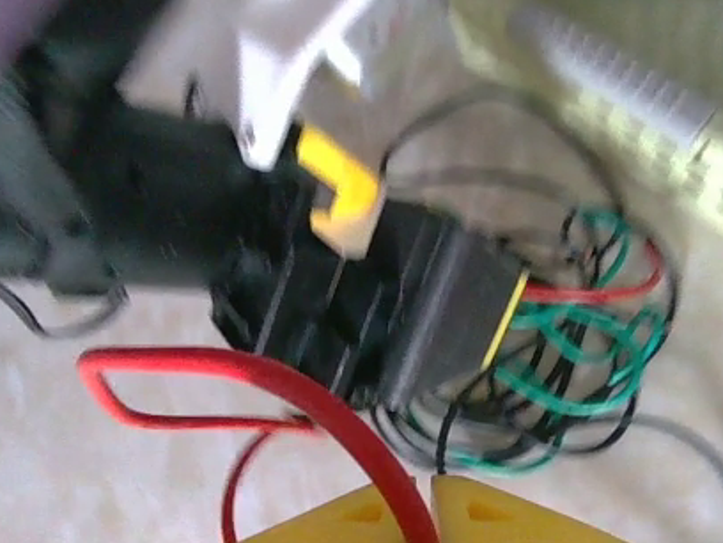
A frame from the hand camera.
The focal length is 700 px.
### I need the depth offset of the spot at pixel (337,474) relative to the spot at pixel (380,513), please.
A) 33.2 cm
B) 20.5 cm
B)

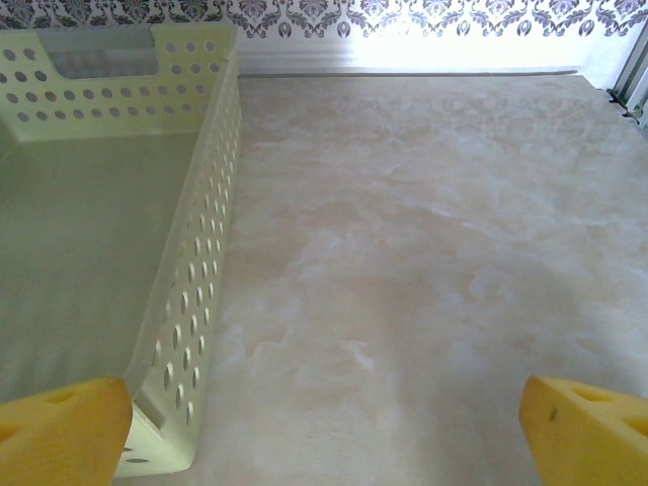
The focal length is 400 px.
### I need the depth offset of the spot at pixel (165,238) relative to the spot at pixel (81,351), please.
A) 5.4 cm
B) 20.6 cm
C) 10.5 cm
A)

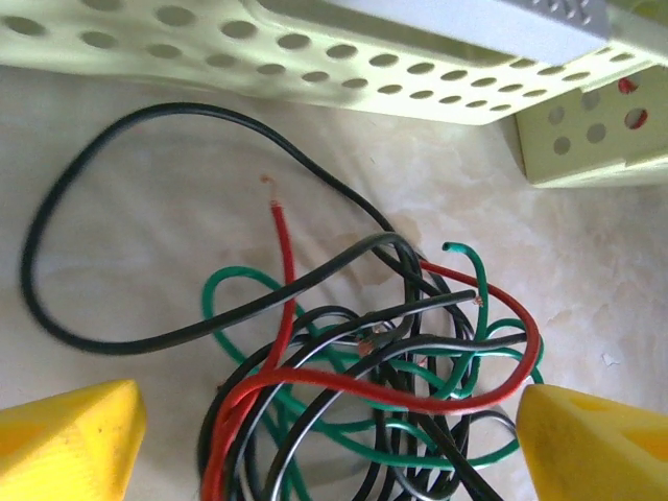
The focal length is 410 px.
### I need the depth offset of the spot at pixel (637,275) relative to the spot at pixel (88,362), please.
A) 36.7 cm
B) 23.1 cm
C) 14.5 cm
C)

